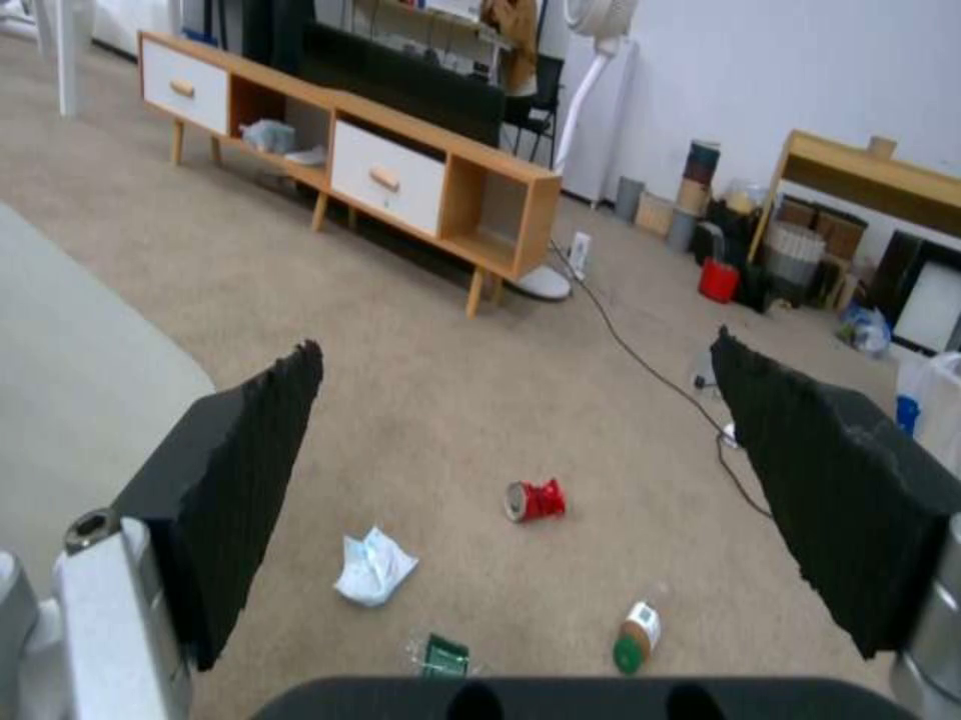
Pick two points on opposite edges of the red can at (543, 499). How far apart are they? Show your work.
Actual span ≈ 11.9 cm
Edges: (506, 504), (565, 497)
Span in pixels = √((565 - 506)² + (504 - 497)²) = 59 px
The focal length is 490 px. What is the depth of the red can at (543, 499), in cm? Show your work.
Distance = focal length × actual span / span in pixels = 490 × 11.9 / 59 = 98.8 cm
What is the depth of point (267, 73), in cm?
193.7
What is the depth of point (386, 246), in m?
1.980
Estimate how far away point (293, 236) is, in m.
1.807
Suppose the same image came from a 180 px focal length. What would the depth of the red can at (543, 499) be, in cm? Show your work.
Distance = focal length × actual span / span in pixels = 180 × 11.9 / 59 = 36.3 cm
